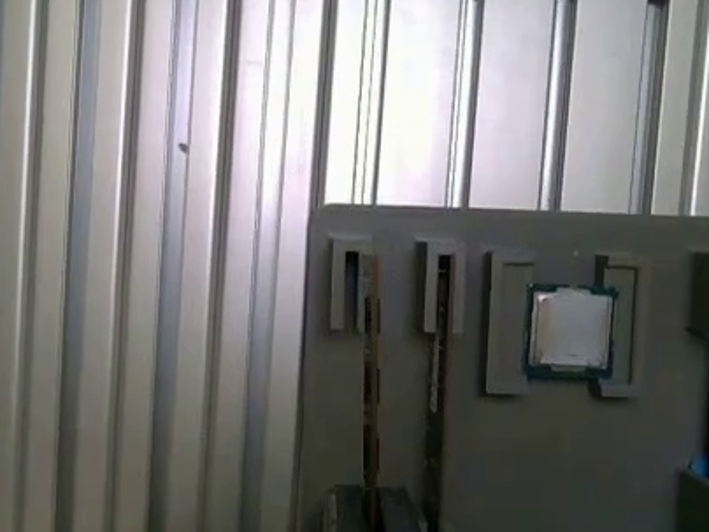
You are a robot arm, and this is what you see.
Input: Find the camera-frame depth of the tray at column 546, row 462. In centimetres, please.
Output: 29.1
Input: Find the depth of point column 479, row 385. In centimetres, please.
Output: 28.8
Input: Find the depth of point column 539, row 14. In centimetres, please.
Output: 29.6
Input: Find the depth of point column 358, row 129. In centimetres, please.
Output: 29.1
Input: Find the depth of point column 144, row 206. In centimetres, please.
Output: 28.6
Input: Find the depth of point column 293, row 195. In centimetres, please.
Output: 29.0
